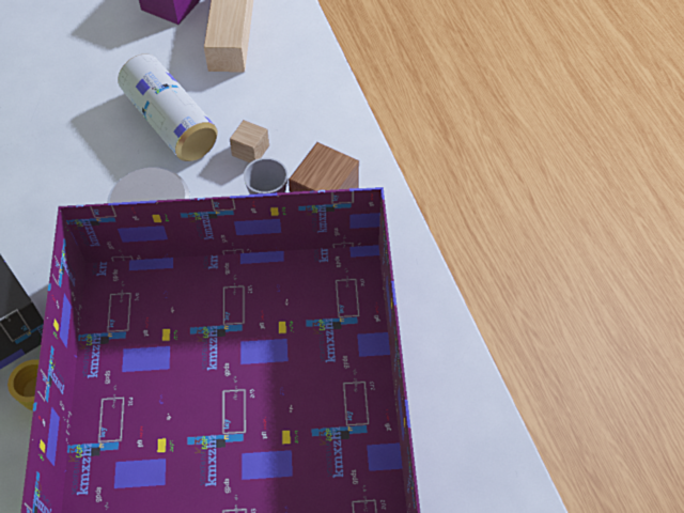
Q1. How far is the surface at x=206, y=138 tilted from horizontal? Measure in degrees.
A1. 90

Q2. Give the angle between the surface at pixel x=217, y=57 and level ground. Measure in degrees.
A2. 90

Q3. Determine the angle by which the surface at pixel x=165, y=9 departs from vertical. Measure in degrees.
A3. 0

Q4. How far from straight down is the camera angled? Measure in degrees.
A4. 32

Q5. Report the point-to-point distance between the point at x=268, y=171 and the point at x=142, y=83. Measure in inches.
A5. 7

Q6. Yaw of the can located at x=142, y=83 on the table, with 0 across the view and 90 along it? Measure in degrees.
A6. 53

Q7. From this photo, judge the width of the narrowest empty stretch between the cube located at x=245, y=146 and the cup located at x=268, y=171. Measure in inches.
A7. 1

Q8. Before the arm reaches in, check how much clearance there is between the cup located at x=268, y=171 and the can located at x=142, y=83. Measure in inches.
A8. 3

